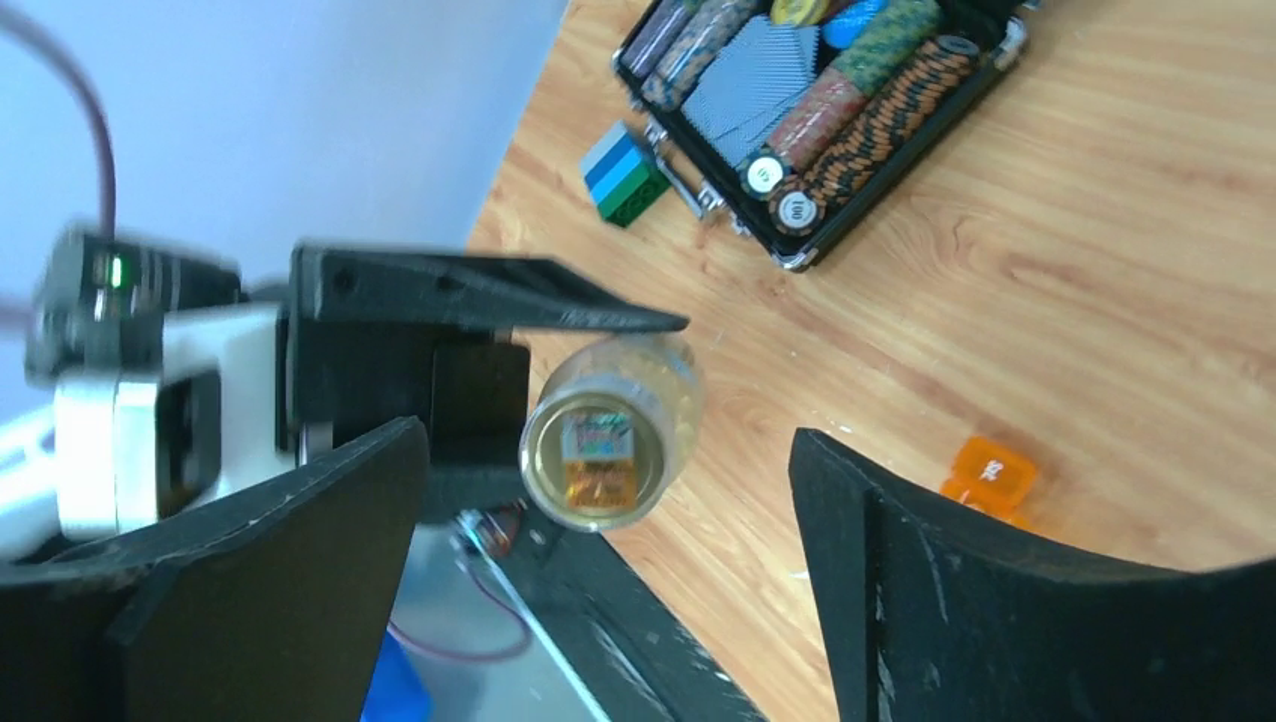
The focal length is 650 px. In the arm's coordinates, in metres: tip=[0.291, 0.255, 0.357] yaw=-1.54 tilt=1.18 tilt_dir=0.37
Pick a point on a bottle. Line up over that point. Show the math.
Bottle: pixel (613, 421)
Spot straight below the gripper: (652, 438)
Gap right in the image ≈ -0.008 m
Gap up in the image ≈ 0.004 m
Image right, in the arm's axes = (cos(yaw), sin(yaw)) = (cos(-1.54), sin(-1.54)) = (0.031, -1.000)
Image up, in the arm's axes = (-sin(yaw), cos(yaw)) = (1.000, 0.031)
Move = gap right · image right + gap up · image up = -0.008 · (0.031, -1.000) + 0.004 · (1.000, 0.031) = (0.004, 0.008) m
New position = tip + move = (0.291, 0.255) + (0.004, 0.008) = (0.295, 0.263) m
Length of the move = √(0.004² + 0.008²) = 0.009 m
Lined up already (within 0.02 m)? 0.009 < 0.02, so yes
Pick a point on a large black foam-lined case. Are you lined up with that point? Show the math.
Large black foam-lined case: pixel (720, 199)
Spot straight below the gripper: (652, 438)
Gap right in the image ≈ -0.151 m, ignoring height (the point only appears right of the landing spot because of the viewpoint)
Gap up in the image ≈ 0.208 m
Image right, in the arm's axes = (cos(yaw), sin(yaw)) = (cos(-1.54), sin(-1.54)) = (0.031, -1.000)
Image up, in the arm's axes = (-sin(yaw), cos(yaw)) = (1.000, 0.031)
Move = gap right · image right + gap up · image up = -0.151 · (0.031, -1.000) + 0.208 · (1.000, 0.031) = (0.203, 0.157) m
New position = tip + move = (0.291, 0.255) + (0.203, 0.157) = (0.494, 0.412) m
Length of the move = √(0.203² + 0.157²) = 0.257 m
Lined up (within 0.02 m)? 0.257 ≥ 0.02, so no
